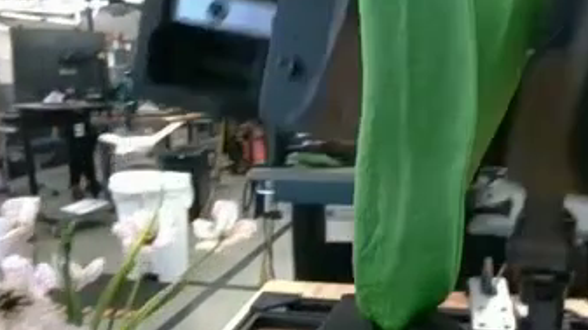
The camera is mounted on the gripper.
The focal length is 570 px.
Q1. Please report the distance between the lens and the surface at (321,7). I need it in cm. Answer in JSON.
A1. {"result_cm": 15}

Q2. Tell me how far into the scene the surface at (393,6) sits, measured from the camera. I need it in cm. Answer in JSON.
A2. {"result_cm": 8}

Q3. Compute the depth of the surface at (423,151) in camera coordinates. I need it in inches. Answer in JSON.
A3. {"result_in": 3}

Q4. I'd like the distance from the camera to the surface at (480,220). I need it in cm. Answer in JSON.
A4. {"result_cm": 105}

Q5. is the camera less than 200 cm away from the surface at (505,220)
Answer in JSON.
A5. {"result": true}

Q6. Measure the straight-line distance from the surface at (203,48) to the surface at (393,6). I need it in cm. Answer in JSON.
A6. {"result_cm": 11}

